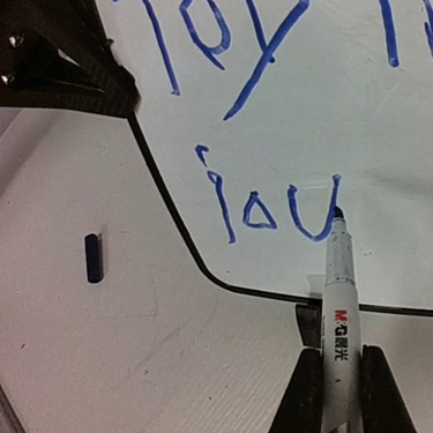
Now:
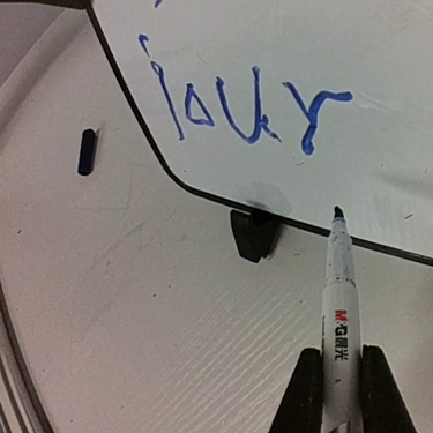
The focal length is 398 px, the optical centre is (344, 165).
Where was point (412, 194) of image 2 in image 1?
out of view
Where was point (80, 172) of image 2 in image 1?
[89, 280]
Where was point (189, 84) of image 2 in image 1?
[254, 192]
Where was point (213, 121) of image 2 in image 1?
[275, 225]
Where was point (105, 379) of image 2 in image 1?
out of view
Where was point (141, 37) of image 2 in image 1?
[199, 148]
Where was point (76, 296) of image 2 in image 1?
[112, 408]
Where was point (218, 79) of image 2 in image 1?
[291, 186]
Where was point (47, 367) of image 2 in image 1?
out of view
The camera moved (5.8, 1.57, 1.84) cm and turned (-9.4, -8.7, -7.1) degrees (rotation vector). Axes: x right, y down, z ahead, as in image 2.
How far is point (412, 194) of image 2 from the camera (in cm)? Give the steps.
In image 1: out of view, so can't triangulate
Depth ≈ 16.1 cm
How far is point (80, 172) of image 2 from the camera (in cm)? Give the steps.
In image 1: (89, 280)
Lens distortion: too large to triangulate
Depth ≈ 30.2 cm
